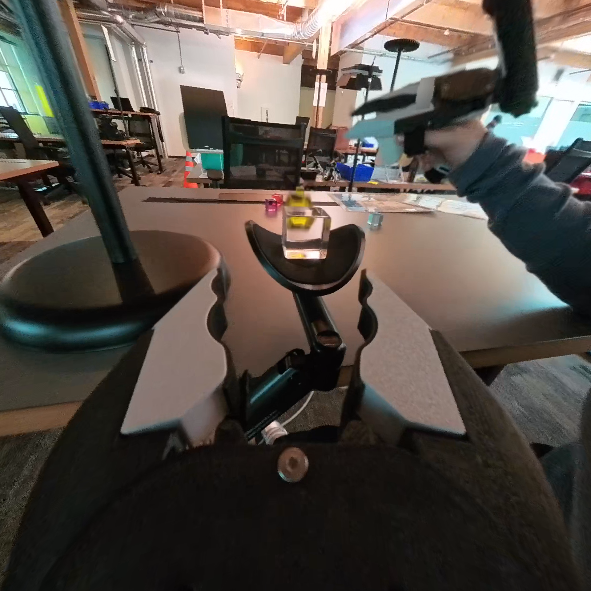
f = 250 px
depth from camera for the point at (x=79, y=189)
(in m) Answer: about 3.376 m
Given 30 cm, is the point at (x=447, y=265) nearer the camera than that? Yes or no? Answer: no
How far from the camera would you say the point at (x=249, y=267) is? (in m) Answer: about 0.381 m
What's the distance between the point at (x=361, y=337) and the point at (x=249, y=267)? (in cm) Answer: about 20.3 cm
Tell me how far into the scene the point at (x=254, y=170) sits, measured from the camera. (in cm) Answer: about 144.1 cm
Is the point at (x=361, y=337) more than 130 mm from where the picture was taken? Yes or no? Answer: yes
